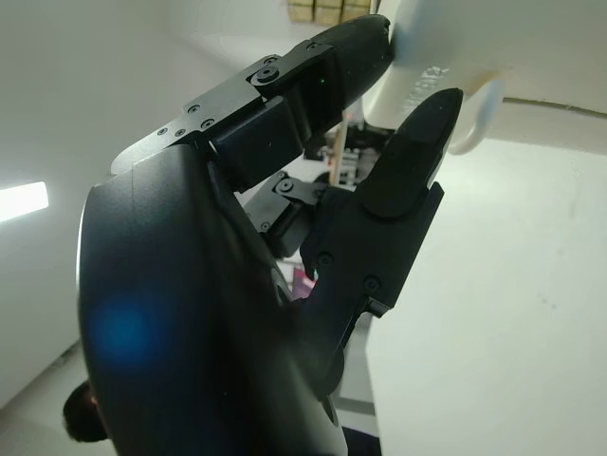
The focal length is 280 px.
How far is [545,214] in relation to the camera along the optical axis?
0.232 metres

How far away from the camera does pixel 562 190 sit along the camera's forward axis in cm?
21.7

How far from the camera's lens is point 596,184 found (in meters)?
0.189

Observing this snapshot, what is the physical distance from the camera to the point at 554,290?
0.218m

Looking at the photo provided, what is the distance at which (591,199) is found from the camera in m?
0.192

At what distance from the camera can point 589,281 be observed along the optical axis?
19.0 centimetres
